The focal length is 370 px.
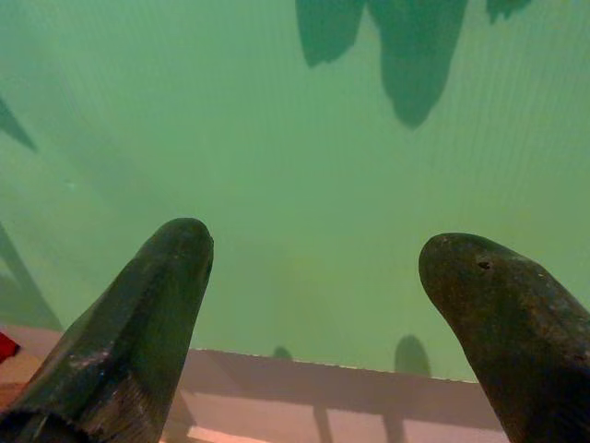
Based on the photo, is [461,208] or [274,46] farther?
[461,208]

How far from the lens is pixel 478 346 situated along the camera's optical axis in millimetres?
79

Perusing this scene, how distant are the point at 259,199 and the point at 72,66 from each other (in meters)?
0.101

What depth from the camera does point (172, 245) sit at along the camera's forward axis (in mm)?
78

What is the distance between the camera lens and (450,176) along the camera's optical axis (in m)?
0.152

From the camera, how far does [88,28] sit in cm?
14.7

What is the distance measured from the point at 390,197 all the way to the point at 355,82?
5.5cm

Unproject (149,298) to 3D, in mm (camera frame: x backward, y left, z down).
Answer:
(-64, 25, 14)

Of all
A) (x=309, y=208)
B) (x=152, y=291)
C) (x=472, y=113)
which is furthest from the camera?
(x=309, y=208)

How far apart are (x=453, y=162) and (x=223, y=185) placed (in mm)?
106

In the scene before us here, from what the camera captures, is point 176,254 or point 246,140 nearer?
point 176,254

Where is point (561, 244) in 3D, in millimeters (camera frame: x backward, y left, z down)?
(-161, -117, 11)

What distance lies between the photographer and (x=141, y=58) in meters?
0.150

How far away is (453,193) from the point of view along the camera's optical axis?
0.514ft

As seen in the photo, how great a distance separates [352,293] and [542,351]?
0.507 ft

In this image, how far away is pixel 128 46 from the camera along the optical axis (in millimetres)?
148

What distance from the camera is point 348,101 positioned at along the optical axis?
5.56 inches

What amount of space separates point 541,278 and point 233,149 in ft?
0.434

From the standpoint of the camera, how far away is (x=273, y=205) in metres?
0.186

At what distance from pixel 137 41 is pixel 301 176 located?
0.284ft

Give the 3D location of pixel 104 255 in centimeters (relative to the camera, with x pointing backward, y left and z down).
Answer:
(-25.1, 12.9, 2.4)

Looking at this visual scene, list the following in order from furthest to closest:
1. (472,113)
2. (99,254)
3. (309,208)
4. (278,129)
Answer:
1. (99,254)
2. (309,208)
3. (278,129)
4. (472,113)

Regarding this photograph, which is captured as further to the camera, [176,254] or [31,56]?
[31,56]
